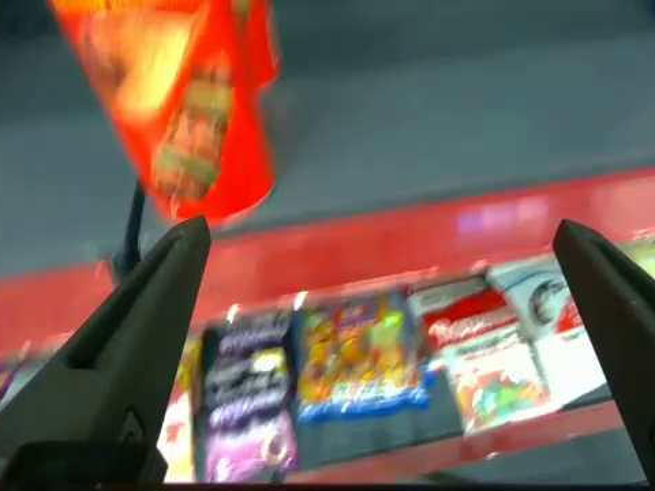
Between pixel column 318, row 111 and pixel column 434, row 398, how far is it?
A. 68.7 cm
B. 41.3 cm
B. 41.3 cm
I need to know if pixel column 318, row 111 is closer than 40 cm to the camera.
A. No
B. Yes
B. Yes
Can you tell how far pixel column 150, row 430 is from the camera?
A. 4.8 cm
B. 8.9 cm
B. 8.9 cm
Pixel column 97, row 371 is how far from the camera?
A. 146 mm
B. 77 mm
B. 77 mm
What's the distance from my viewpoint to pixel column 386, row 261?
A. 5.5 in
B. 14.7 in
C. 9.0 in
C. 9.0 in
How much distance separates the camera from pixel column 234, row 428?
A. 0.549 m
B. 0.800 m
A. 0.549 m
